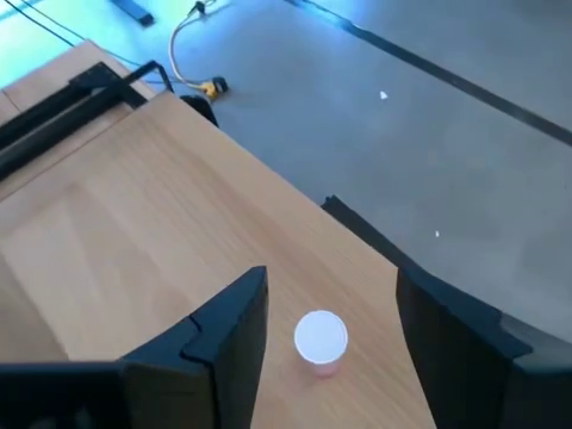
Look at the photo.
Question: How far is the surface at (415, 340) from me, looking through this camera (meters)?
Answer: Its depth is about 0.09m.

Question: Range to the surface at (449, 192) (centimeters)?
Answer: 141cm, roughly.

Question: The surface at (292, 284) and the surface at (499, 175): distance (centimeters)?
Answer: Roughly 142cm in a straight line.

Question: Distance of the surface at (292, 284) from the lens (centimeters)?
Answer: Estimated at 27cm.

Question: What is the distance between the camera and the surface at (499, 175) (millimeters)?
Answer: The depth is 1423mm.

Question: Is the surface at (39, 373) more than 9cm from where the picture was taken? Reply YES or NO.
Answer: NO

